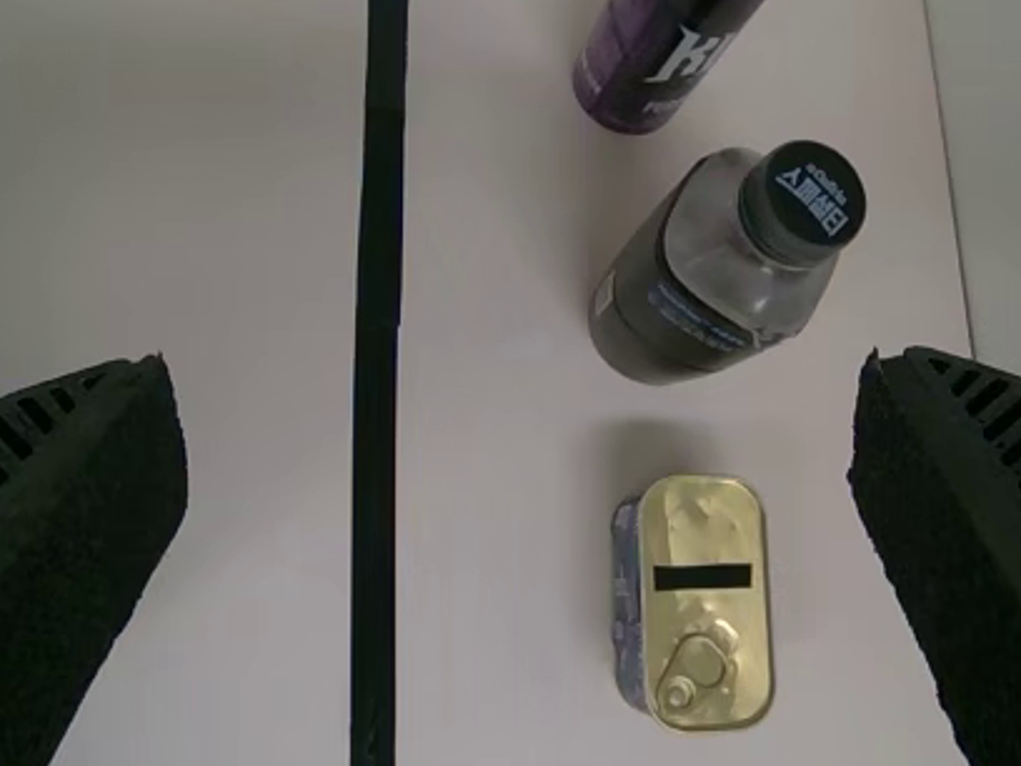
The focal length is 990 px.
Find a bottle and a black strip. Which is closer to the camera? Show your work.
Bottle: pixel (724, 274), depth ≈ 34.8 cm
Black strip: pixel (379, 204), depth ≈ 45.3 cm
Comparison: 34.8 < 45.3
Answer: bottle
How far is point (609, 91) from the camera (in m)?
0.47
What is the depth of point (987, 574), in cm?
7.8
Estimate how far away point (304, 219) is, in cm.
44.1
